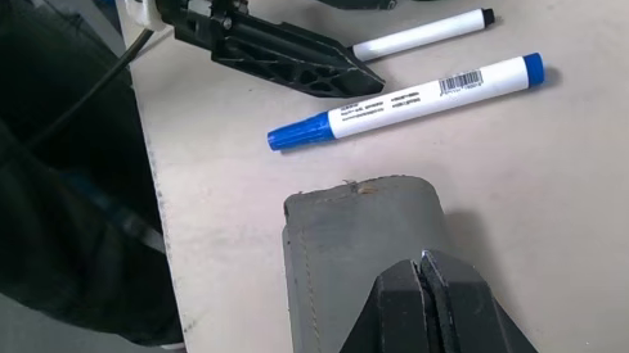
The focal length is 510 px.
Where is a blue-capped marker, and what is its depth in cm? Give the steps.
Pixel: (513, 75)
Opposite edges: (269, 141), (543, 67)
Size in the image = √((543 - 269)² + (141 - 67)²) = 284 px
Physical size ≈ 12.2 cm
Depth = focal length · physical size / size in the image = 510 · 12.2 / 284 = 21.9 cm
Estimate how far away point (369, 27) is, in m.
0.266
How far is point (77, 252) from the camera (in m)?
0.725
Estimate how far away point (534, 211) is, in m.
0.191
